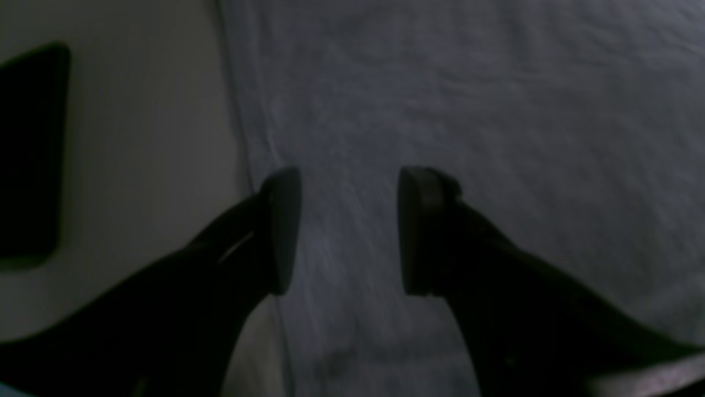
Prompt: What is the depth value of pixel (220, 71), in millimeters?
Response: 220 mm

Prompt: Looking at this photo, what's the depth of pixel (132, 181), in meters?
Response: 0.209 m

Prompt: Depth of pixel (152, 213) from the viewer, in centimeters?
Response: 20.4 cm

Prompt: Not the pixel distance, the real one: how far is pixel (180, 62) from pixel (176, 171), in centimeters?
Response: 8.5 cm

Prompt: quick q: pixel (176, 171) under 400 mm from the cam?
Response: yes

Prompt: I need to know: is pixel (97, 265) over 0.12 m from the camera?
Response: yes

